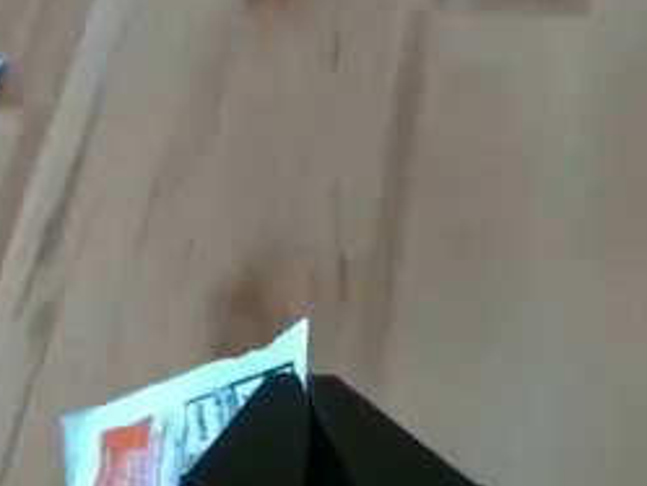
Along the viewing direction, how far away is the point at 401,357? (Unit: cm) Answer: about 18.5 cm
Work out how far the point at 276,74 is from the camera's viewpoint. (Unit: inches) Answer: about 8.7 in
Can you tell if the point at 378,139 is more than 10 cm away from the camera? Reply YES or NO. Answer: YES
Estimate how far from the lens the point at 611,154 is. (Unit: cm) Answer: about 20.4 cm
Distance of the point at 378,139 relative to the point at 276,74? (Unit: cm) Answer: about 3.3 cm
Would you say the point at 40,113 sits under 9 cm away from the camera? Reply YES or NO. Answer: NO
